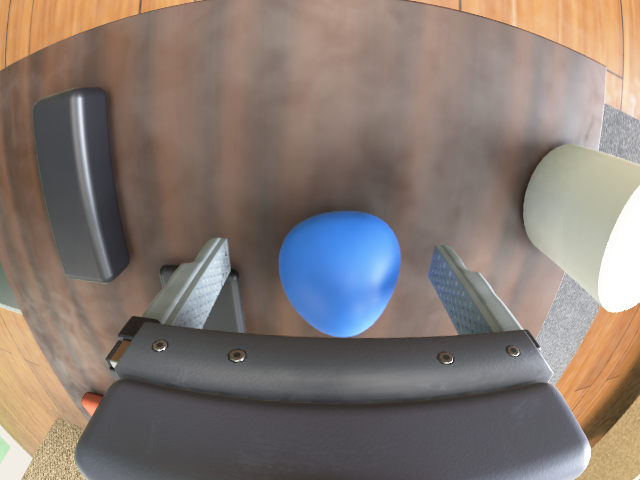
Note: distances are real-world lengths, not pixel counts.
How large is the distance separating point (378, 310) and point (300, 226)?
5.5cm

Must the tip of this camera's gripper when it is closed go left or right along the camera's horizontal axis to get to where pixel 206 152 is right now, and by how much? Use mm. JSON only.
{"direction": "left", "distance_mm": 73}

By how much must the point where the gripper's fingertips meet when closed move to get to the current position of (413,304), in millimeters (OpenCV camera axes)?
(61, 37, 50)

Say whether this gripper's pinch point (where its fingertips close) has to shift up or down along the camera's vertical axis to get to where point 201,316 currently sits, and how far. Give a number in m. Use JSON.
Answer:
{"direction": "down", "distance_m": 0.023}

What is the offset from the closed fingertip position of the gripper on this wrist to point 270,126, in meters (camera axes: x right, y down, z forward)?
(-0.034, -0.074, 0.001)

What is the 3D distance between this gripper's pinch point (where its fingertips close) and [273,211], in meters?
0.049

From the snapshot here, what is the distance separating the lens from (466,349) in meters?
0.070

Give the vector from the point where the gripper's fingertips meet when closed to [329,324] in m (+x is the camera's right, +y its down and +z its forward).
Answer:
(-0.002, 0.030, -0.022)

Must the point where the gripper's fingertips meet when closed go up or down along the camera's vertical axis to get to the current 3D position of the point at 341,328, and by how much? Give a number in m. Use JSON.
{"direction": "down", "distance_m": 0.032}

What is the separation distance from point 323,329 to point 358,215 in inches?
2.33

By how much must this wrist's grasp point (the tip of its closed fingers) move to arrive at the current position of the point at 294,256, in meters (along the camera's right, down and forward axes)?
(-0.018, -0.002, -0.020)

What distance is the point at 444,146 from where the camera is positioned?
167 millimetres

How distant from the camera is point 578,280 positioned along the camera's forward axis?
0.134 metres

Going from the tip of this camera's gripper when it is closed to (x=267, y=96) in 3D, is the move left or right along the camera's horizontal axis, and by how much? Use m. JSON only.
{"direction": "left", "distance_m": 0.035}

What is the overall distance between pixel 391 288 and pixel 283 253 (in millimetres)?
55

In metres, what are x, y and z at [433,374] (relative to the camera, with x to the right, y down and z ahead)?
(0.026, 0.031, 0.063)

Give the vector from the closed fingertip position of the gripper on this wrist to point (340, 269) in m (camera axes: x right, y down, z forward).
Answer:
(0.003, 0.003, -0.030)

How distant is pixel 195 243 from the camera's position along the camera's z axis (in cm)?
19.6

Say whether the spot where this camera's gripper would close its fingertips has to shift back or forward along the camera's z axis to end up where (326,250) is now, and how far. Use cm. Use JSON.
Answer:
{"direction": "back", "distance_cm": 2.6}

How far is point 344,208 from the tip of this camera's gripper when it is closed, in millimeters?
37
